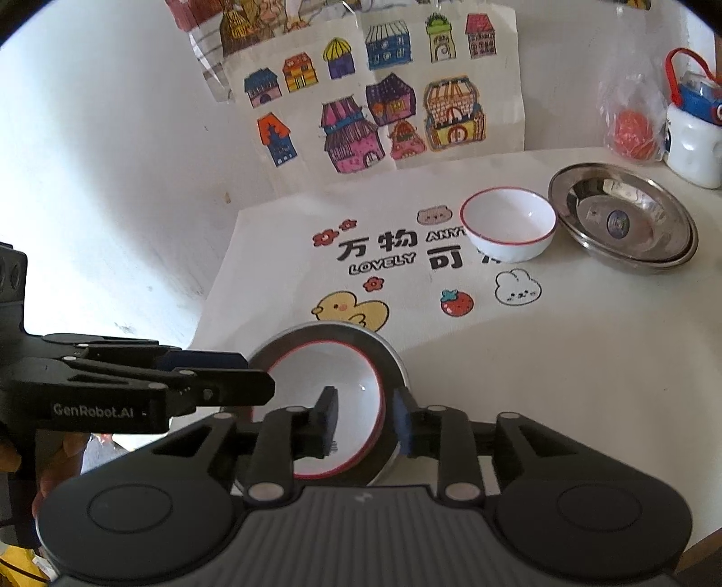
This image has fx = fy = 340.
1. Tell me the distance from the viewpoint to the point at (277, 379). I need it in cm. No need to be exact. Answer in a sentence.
Seen from the camera, the point at (277, 379) lies at a depth of 19 cm.
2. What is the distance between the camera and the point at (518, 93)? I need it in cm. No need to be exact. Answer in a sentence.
The range from the camera to the point at (518, 93) is 34 cm.
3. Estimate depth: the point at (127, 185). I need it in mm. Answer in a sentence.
The depth of the point at (127, 185) is 447 mm.
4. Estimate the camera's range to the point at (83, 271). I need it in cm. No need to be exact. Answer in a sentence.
The z-distance from the camera to the point at (83, 271) is 60 cm.
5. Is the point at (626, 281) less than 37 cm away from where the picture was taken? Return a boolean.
True
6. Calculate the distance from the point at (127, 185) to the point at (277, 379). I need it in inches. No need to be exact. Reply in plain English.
Straight-line distance, the point at (127, 185) to the point at (277, 379): 21 in.
